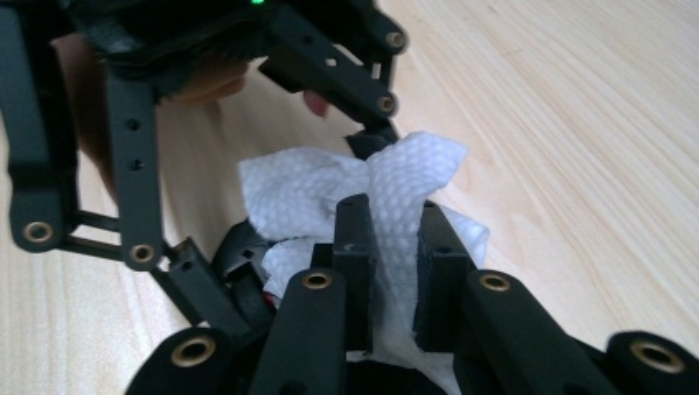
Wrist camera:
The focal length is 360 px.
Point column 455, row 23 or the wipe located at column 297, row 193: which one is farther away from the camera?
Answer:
point column 455, row 23
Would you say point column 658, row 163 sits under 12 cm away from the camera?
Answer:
nope
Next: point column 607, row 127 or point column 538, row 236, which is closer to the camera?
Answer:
point column 538, row 236
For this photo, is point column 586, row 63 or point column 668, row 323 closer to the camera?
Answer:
point column 668, row 323
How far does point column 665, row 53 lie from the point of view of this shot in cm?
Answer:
24.9
